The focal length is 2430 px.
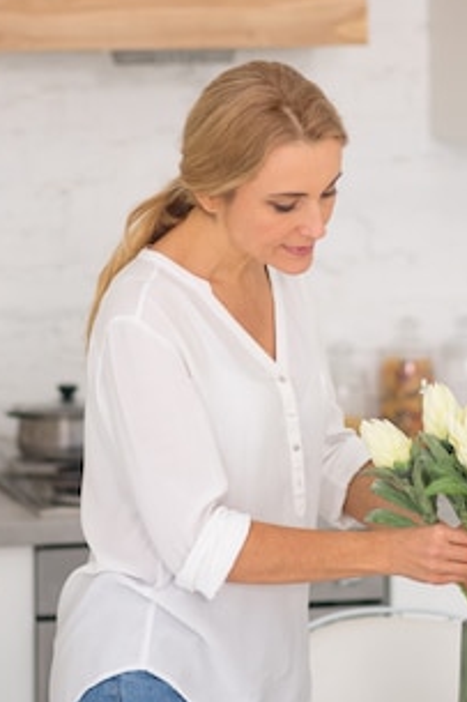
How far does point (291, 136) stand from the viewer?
2.85 m

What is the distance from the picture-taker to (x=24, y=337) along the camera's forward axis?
15.6 ft

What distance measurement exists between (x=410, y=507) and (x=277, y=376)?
0.30 m

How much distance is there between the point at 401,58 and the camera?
4.89 m

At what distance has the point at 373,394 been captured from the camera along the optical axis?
4921mm

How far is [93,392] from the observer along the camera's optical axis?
2.83 metres

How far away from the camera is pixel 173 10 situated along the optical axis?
4364mm

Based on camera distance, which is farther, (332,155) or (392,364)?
(392,364)

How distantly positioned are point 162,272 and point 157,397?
7.7 inches

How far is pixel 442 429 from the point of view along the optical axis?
268 cm

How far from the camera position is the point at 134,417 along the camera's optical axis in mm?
2747

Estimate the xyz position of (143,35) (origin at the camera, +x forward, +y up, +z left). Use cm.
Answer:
(436, 57, 16)

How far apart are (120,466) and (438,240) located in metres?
2.24

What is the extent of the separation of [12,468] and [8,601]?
50 centimetres

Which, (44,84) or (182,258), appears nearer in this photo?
(182,258)

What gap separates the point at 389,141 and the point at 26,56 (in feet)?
2.48

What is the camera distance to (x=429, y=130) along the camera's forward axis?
491 cm

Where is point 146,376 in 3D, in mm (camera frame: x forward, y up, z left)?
(2766, -28, 99)

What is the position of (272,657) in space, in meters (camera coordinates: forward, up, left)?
(2.91, -0.36, -0.05)

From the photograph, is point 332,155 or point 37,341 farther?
point 37,341

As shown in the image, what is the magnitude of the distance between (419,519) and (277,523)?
0.23 m
